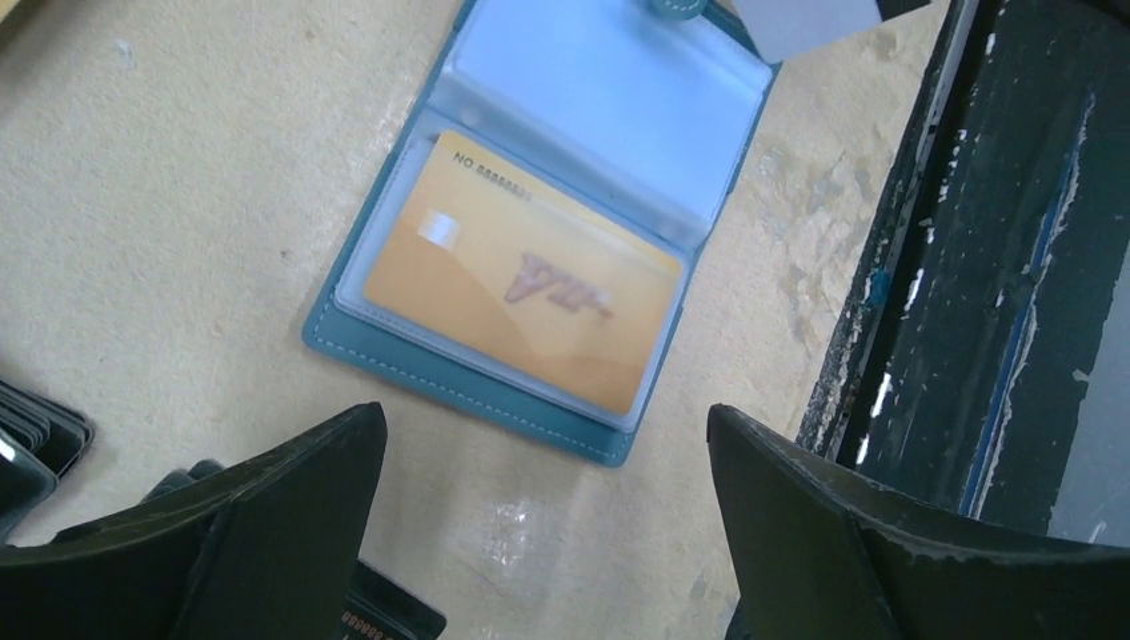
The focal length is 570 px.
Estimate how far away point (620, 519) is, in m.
0.193
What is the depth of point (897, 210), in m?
0.232
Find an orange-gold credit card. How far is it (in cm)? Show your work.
Location: (508, 267)
Edge pixels: (401, 211), (658, 339)
Size in the image = √((658 - 401)² + (339 - 211)²) = 287 px
True size ≈ 8.6 cm
Distance from the camera = focal length · true size / size in the image = 570 · 8.6 / 287 = 17.1 cm
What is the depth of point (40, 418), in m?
0.135
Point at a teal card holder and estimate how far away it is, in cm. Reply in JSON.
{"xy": [621, 110], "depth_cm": 17.8}
